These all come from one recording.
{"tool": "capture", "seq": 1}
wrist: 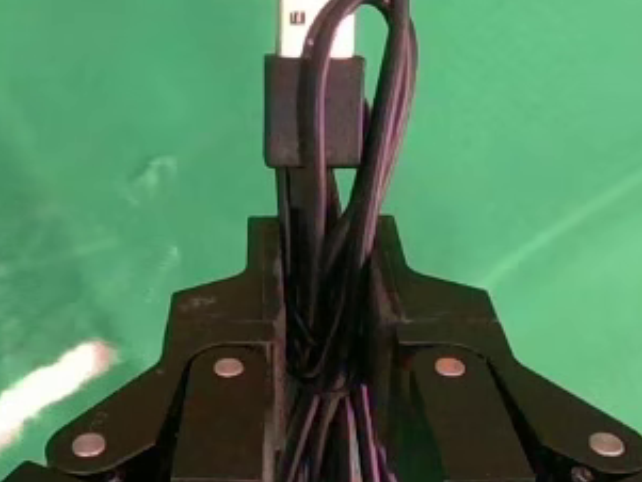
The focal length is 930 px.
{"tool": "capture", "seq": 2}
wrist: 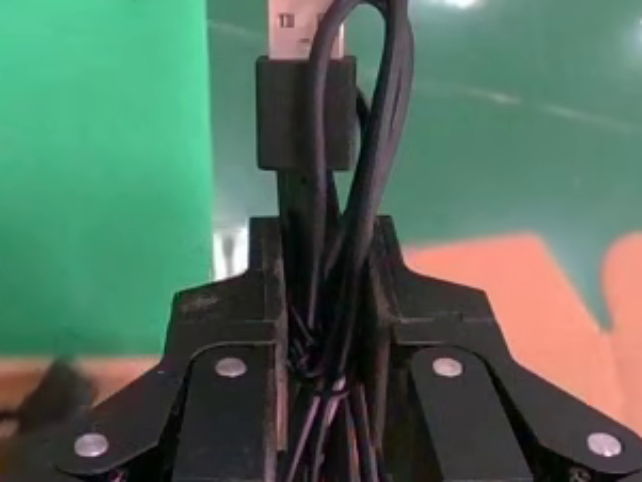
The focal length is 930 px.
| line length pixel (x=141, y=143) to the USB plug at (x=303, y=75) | 403 mm. |
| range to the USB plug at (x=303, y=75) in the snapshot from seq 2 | 144 mm. |
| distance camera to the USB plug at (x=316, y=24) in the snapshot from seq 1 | 143 mm. |
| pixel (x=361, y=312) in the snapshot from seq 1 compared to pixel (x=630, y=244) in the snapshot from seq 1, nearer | Pixel (x=361, y=312) in the snapshot from seq 1. |
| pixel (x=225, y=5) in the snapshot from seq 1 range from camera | 251 mm. |
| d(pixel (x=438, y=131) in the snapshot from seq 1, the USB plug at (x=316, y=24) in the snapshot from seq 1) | 124 mm. |
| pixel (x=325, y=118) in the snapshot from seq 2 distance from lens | 145 mm. |
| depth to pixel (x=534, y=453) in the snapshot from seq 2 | 103 mm. |
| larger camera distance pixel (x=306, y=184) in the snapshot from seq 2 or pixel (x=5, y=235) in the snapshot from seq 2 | Pixel (x=5, y=235) in the snapshot from seq 2. |
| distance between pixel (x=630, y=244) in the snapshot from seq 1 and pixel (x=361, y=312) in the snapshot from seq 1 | 153 mm. |
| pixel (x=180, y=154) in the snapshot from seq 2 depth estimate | 549 mm. |
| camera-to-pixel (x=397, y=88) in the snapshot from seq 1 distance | 146 mm. |
